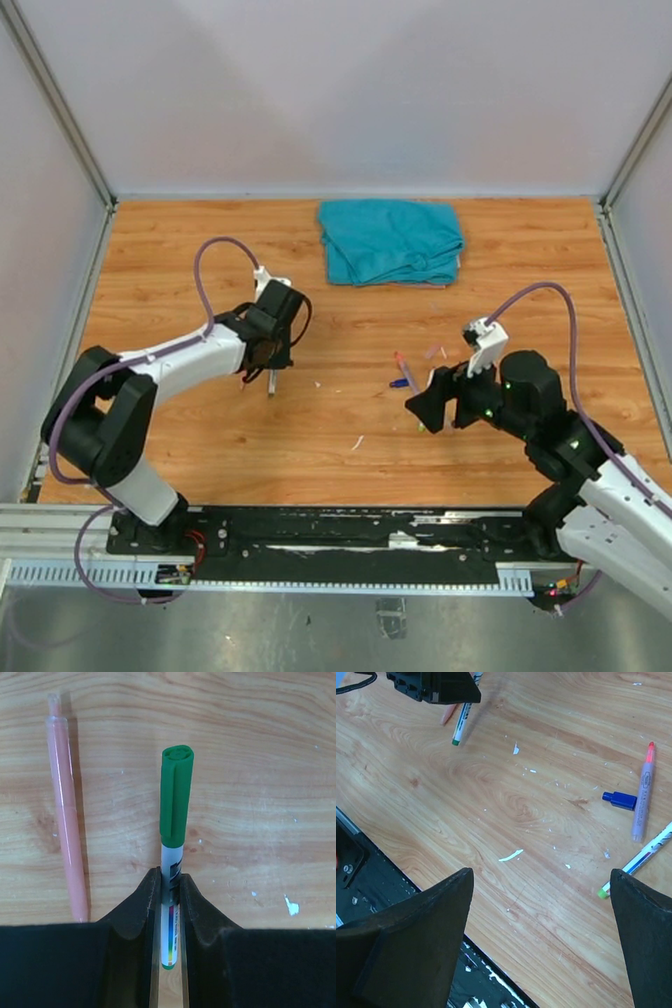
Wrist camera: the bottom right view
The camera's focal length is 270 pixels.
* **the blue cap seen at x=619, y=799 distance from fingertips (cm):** 16.1
